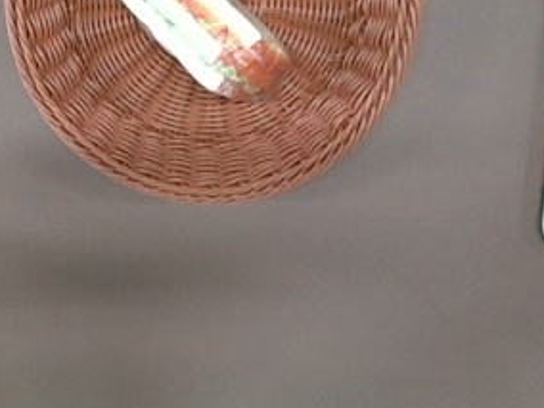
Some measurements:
**Question:** farther from camera: pixel <456, 102> than the sandwich? (yes/no)
**Answer:** Yes.

**Question:** What's the depth to the round reddish-brown basket at pixel <83, 75>?
**Answer:** Seen from the camera, the round reddish-brown basket at pixel <83, 75> lies at a depth of 57.0 centimeters.

**Question:** Checking: how far is pixel <504, 94> from my camera right now?
**Answer:** From where the picture was taken, pixel <504, 94> is about 60.2 centimeters away.

